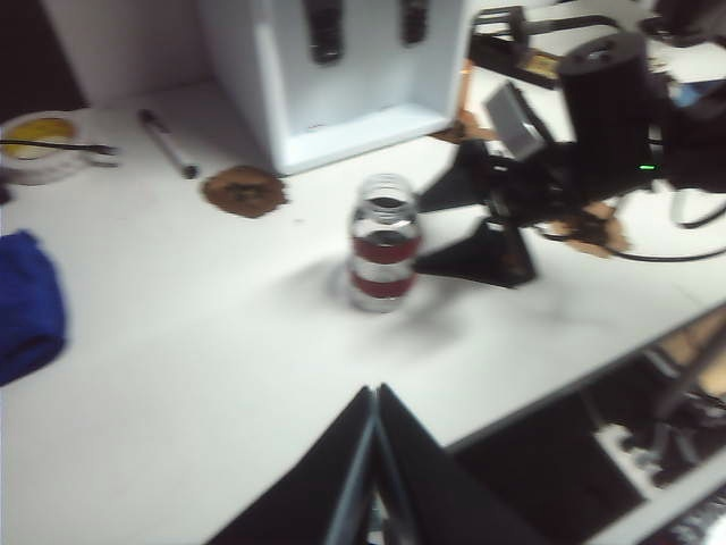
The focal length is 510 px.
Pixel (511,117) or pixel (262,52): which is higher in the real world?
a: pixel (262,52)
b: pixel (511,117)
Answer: b
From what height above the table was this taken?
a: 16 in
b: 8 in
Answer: a
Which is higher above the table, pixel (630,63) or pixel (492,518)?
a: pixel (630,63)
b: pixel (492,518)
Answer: b
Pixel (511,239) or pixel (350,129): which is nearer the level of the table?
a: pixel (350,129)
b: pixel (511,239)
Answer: a
